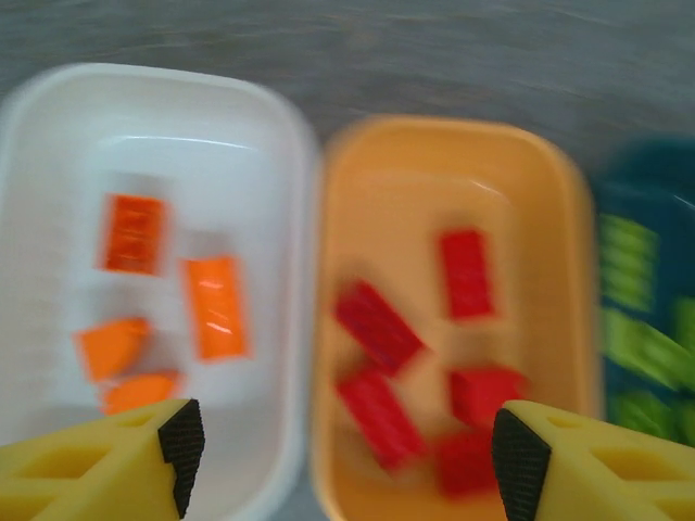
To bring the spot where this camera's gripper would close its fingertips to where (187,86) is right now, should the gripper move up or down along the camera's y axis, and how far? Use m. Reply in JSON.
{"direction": "up", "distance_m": 0.135}

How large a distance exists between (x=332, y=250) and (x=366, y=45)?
183 mm

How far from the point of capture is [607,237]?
32.7 centimetres

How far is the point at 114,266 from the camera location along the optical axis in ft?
0.833

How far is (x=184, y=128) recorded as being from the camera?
0.275 metres

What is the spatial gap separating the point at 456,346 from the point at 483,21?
0.261 meters

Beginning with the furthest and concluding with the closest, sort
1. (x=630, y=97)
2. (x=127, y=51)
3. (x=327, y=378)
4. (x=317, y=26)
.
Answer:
(x=630, y=97)
(x=317, y=26)
(x=127, y=51)
(x=327, y=378)

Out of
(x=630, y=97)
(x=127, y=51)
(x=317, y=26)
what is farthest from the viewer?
(x=630, y=97)

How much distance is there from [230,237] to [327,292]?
0.093 meters

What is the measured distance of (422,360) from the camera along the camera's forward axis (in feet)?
0.979

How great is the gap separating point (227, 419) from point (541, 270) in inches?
9.12

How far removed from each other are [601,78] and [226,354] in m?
0.369

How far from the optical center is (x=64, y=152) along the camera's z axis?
0.253m

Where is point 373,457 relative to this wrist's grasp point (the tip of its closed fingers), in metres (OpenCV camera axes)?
(0.019, 0.096, 0.191)

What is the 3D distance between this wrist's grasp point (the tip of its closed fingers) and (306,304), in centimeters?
13.7

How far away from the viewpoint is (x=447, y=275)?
0.296 metres

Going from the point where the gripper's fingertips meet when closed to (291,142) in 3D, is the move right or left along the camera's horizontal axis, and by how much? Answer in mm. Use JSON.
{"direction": "left", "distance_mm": 30}

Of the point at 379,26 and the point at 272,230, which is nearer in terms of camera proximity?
the point at 272,230

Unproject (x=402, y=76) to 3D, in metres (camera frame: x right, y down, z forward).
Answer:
(0.046, -0.142, 0.326)

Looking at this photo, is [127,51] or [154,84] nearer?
[154,84]

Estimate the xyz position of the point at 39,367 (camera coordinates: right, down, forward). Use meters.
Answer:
(-0.183, 0.064, 0.256)

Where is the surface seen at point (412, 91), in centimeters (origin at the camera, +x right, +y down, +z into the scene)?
(5.4, -13.0, 32.6)

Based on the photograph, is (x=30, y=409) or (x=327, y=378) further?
(x=30, y=409)

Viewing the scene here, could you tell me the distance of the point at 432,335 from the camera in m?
0.302

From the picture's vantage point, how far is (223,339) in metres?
0.262

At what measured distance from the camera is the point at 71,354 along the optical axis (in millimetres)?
265

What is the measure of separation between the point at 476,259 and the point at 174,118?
0.716 feet
